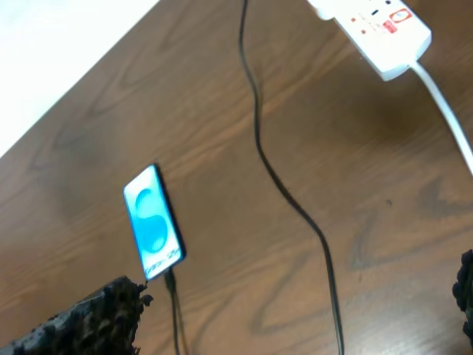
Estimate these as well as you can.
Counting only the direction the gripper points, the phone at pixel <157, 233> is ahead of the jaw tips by 12 in.
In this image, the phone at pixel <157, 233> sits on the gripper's left.
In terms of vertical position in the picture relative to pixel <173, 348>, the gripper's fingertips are further up.
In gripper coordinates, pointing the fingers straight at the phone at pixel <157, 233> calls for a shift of 7 in to the left and 7 in down.
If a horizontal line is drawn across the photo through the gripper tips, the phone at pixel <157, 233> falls above it.
